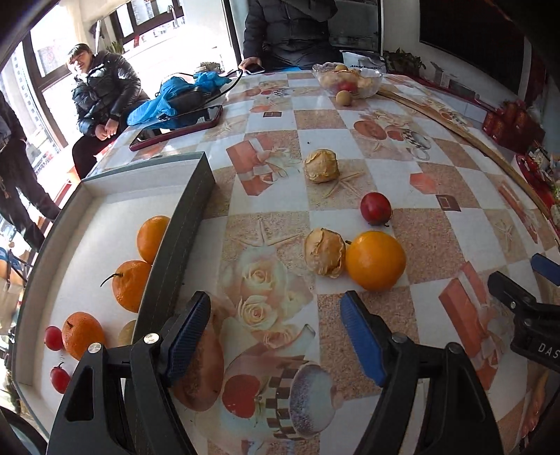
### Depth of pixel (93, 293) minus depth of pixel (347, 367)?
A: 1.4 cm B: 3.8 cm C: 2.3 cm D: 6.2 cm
B

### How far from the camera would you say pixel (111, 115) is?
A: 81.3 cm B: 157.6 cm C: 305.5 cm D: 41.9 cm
A

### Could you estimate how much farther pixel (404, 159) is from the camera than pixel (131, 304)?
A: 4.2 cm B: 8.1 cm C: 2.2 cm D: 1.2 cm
B

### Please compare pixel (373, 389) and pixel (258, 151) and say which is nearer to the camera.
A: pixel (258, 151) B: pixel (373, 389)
B

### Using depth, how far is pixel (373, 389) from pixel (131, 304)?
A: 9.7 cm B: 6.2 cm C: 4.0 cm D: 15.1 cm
D

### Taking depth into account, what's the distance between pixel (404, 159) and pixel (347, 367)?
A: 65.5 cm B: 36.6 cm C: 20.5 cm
C

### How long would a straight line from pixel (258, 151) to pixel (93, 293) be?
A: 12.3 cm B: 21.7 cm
B

